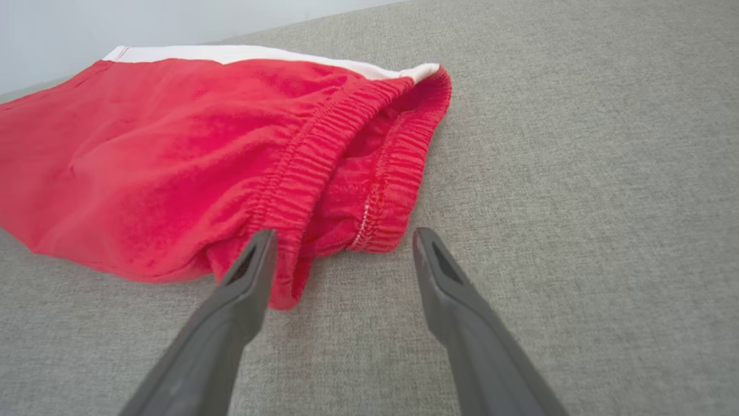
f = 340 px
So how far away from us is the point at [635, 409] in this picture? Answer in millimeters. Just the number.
101

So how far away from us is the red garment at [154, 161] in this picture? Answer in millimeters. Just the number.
132

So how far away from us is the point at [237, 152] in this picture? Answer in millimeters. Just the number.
122

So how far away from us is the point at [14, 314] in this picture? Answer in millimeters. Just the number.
146

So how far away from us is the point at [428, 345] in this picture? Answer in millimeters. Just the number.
117

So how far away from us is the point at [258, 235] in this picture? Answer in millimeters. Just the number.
97

